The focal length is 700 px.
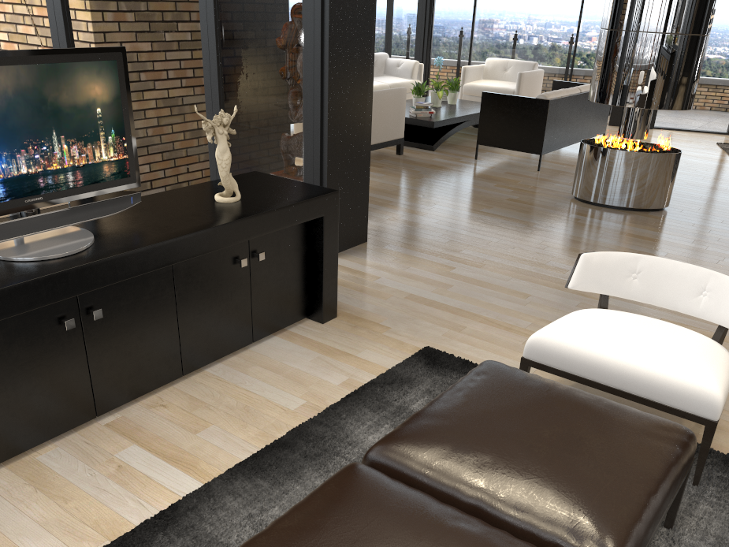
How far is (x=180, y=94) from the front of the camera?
3784 mm

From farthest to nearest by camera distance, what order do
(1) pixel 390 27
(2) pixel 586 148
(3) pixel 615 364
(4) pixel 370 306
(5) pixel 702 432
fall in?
(1) pixel 390 27 > (2) pixel 586 148 > (4) pixel 370 306 > (5) pixel 702 432 > (3) pixel 615 364

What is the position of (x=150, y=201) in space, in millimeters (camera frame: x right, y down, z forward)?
(-1030, -343, 3435)

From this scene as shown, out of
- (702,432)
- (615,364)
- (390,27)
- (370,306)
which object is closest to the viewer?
(615,364)

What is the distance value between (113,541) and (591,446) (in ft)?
5.22

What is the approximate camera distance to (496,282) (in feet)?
15.2

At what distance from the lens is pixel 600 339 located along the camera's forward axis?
9.34 feet

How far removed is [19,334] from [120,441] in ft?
1.93

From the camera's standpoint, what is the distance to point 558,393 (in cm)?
237

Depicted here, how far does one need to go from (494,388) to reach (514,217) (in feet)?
12.9

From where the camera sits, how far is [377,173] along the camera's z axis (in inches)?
292

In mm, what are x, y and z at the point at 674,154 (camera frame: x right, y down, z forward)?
(2745, -1043, 6273)

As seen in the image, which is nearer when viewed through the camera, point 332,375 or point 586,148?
point 332,375

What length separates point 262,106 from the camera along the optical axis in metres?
4.27

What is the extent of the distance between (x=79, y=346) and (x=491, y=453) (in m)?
1.71

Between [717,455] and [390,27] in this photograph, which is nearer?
[717,455]

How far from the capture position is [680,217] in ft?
20.7

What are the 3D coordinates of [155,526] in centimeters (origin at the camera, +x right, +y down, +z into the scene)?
(-72, 87, 232)

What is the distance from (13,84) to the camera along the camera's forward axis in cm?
259

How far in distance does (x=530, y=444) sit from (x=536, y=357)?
90 centimetres

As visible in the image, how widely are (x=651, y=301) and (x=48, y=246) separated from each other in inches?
102

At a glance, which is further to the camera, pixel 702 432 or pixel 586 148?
pixel 586 148

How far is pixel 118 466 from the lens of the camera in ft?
8.73
